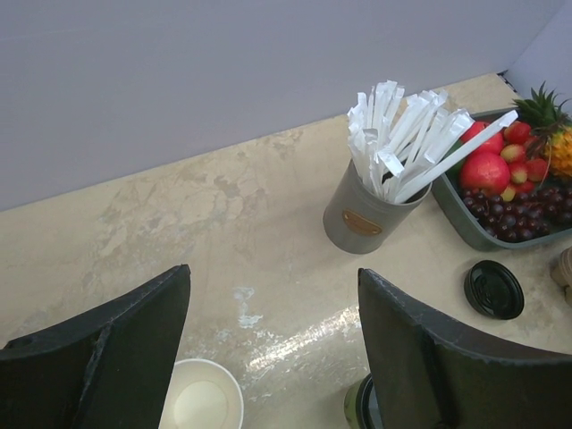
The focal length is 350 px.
Hey, is the cup at (x=358, y=219) within 700mm of your fingertips right now?
[a] Yes
[b] No
[a] Yes
